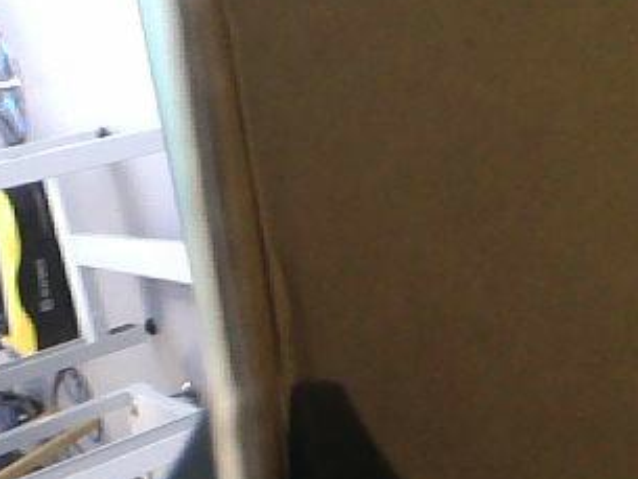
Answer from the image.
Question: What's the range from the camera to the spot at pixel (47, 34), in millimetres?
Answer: 2913 millimetres

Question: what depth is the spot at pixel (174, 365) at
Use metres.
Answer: 2.848 metres

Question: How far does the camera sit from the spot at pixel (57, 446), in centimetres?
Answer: 263.6 centimetres

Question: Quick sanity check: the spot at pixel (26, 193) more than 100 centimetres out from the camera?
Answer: Yes

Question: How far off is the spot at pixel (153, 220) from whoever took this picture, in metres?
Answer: 2.655 metres

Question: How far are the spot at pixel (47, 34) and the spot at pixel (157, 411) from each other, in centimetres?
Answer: 112.3 centimetres

